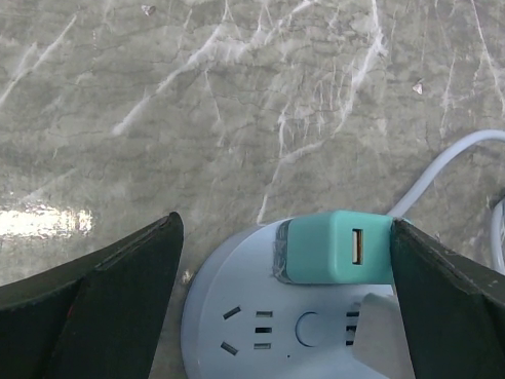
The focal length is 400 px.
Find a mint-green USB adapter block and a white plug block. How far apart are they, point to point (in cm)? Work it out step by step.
Mint-green USB adapter block: at (340, 247), depth: about 14.1 cm
White plug block: at (381, 344), depth: about 15.7 cm
Offset in the image plane: about 4.5 cm
Depth offset = 15.7 - 14.1 = 1.6 cm
Straight-line distance = sqrt(offset in the image plane^2 + depth offset^2) = sqrt(4.5^2 + 1.6^2) = 4.8 cm
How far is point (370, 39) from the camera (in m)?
0.27
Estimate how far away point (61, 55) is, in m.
0.18
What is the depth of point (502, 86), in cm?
32.5
